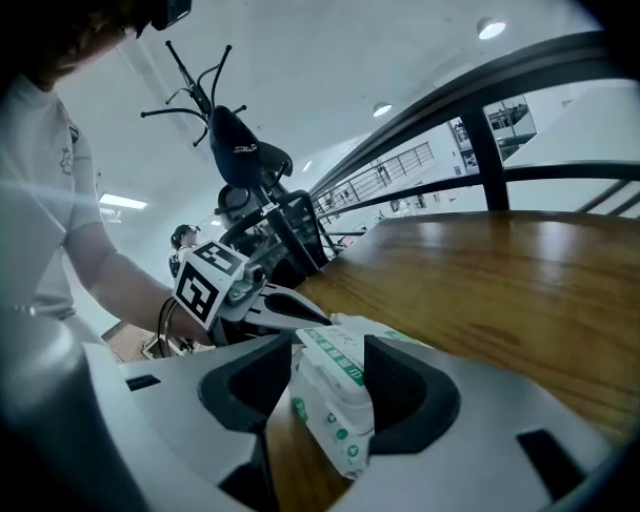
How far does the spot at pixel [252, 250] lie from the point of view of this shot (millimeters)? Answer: Approximately 646 mm.
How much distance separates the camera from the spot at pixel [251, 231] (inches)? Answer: Roughly 24.7 in.
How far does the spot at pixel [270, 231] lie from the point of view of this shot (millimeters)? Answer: Roughly 672 mm from the viewpoint.
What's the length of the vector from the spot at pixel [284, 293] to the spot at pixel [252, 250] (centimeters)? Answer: Roughly 48.8 cm in a straight line.
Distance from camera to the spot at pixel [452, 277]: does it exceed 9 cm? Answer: yes
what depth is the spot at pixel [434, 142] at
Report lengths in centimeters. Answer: The spot at pixel [434, 142] sits about 447.8 cm away.
